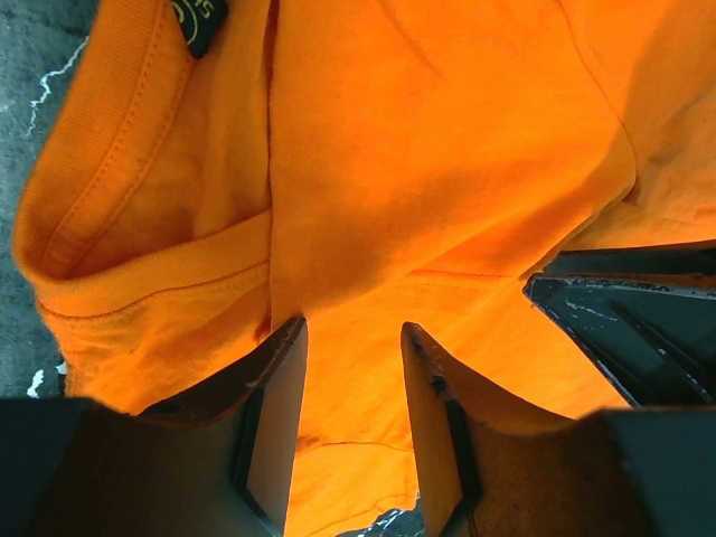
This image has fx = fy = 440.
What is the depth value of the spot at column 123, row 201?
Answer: 4.8 inches
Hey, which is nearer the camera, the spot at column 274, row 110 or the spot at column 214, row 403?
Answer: the spot at column 214, row 403
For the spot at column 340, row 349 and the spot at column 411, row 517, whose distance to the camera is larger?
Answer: the spot at column 411, row 517
